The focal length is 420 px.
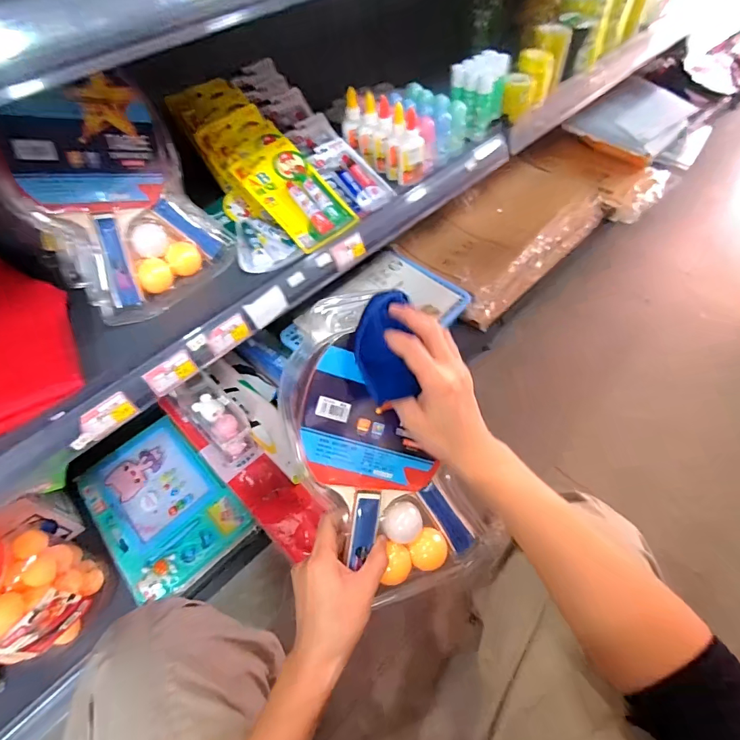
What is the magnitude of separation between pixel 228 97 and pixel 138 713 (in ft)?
2.441

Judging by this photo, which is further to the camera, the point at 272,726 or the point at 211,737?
the point at 211,737

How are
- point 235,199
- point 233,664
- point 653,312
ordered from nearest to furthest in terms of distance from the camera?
point 233,664, point 235,199, point 653,312

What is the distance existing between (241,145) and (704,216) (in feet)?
4.329

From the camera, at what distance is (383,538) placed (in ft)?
1.304

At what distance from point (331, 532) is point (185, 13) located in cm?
55.7

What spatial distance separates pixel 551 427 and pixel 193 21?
3.527 feet

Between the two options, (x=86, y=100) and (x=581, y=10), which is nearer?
(x=86, y=100)

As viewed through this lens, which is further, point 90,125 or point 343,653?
point 90,125

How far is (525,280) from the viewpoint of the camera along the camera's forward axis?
3.535 ft

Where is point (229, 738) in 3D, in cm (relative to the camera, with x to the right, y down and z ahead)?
(-12.1, 31.8, 36.2)

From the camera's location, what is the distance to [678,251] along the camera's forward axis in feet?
3.840

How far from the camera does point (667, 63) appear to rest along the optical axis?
154.3cm

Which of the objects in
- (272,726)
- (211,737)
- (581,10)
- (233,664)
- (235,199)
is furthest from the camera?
(581,10)

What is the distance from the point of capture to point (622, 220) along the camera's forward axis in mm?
1202

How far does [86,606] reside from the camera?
0.639 meters

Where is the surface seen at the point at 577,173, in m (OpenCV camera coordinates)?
(0.611, -0.579, 1.236)

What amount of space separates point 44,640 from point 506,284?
1.084 meters

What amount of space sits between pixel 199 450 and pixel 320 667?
540mm

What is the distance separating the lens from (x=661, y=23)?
1.515 m

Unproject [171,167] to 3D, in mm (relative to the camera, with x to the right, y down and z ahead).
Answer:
(-236, -240, 498)

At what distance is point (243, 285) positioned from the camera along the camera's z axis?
534 millimetres

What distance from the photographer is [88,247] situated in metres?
0.465
